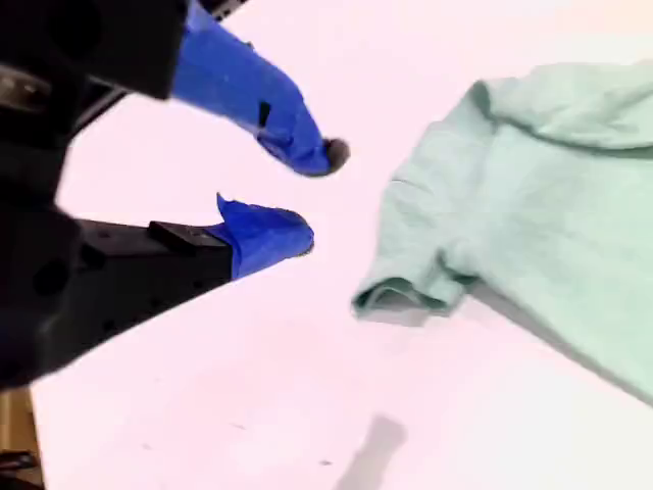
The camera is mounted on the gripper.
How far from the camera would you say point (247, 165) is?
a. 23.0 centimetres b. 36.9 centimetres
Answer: b.
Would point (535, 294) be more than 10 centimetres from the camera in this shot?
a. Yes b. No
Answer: a.
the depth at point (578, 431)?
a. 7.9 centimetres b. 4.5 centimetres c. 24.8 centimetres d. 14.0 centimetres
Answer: d.
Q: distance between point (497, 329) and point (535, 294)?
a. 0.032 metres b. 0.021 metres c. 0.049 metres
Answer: b.
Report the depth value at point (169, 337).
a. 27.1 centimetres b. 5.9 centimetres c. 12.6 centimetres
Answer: a.
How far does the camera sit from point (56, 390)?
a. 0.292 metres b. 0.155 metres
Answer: a.
